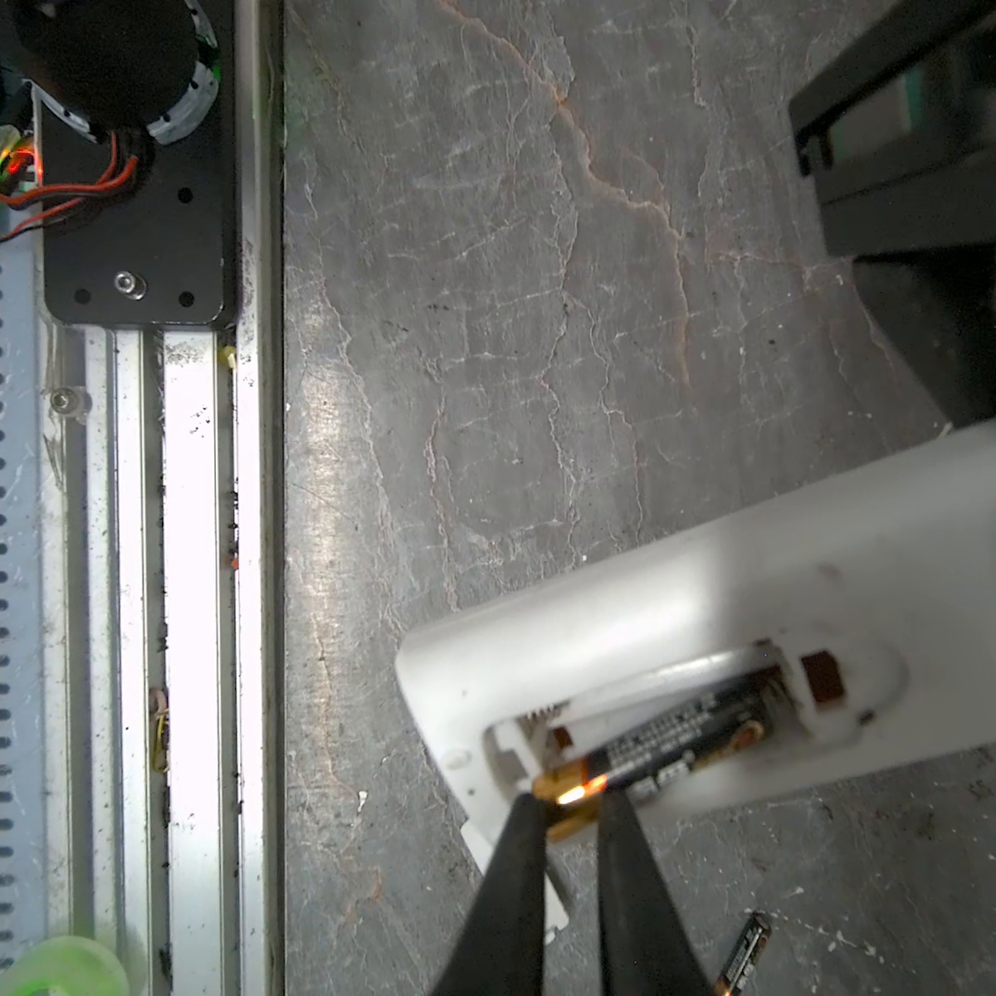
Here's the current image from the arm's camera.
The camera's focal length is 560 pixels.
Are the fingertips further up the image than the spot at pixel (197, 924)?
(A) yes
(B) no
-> (A)
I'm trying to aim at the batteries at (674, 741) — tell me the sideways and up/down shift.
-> Right by 0.7 inches / up by 0.4 inches.
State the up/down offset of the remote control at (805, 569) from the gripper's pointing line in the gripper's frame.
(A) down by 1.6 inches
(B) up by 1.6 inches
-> (B)
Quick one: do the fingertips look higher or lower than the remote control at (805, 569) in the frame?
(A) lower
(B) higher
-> (A)
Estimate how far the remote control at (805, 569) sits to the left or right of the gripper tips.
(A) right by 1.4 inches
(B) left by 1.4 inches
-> (A)
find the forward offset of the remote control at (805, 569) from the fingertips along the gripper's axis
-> 0.3 inches.
